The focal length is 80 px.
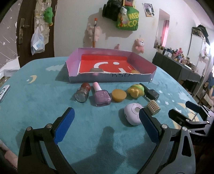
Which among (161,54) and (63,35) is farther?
(161,54)

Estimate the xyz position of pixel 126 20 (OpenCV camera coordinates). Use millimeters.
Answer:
(270, -873, 828)

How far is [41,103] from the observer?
0.509 ft

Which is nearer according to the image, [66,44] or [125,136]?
[125,136]

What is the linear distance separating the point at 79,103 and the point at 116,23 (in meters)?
1.236

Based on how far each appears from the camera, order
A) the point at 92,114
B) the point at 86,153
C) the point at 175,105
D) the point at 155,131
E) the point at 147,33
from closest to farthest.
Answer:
the point at 155,131 → the point at 86,153 → the point at 92,114 → the point at 175,105 → the point at 147,33

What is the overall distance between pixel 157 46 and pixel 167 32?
1.357 feet

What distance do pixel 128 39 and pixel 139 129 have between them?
1344 millimetres

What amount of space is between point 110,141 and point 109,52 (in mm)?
407

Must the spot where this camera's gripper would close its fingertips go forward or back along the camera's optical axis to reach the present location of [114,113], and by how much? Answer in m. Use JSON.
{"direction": "forward", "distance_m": 0.039}

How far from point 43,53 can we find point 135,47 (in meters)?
1.373

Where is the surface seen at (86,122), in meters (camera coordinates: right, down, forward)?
(-0.037, 0.071, 0.144)

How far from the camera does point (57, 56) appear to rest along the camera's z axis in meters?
1.178

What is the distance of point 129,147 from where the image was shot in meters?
0.108

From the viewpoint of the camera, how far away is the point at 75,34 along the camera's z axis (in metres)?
1.027

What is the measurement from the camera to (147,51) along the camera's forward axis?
128.3cm

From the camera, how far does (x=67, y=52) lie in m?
1.176

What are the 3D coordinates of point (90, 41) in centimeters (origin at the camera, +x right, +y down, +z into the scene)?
(-24.9, -67.6, 112.4)

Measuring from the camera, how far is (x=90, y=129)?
13.2 cm

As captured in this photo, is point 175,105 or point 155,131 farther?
point 175,105

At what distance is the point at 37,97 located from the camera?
167 millimetres

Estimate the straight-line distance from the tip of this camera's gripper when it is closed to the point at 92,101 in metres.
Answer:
0.069

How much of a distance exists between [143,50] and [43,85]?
1.399 metres

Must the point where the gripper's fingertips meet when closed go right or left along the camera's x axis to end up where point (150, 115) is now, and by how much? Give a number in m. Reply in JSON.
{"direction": "right", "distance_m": 0.054}

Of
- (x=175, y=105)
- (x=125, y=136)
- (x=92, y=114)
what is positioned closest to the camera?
(x=125, y=136)

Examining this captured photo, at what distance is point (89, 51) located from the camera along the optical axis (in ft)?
1.299

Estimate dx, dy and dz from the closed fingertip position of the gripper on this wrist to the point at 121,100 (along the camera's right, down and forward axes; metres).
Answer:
(0.038, 0.002, 0.065)
